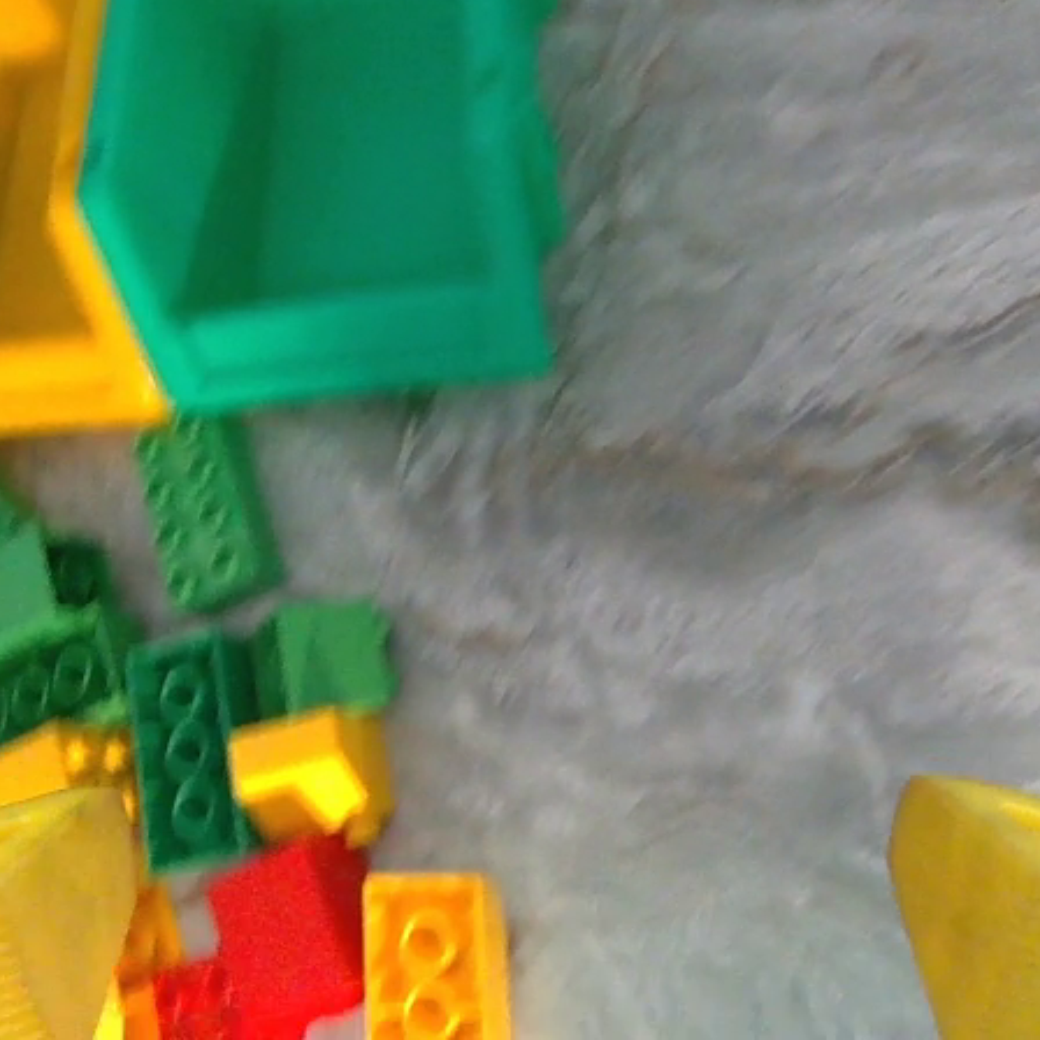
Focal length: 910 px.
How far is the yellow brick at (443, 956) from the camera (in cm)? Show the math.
Real size ≈ 3.7 cm
Endpoints: (365, 956), (509, 956)
Size in the image = 509 - 365 = 144 px
Distance from the camera = focal length · real size / size in the image = 910 · 3.7 / 144 = 23.4 cm
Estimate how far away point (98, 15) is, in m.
0.27
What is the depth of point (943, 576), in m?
0.23
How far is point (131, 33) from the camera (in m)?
0.26
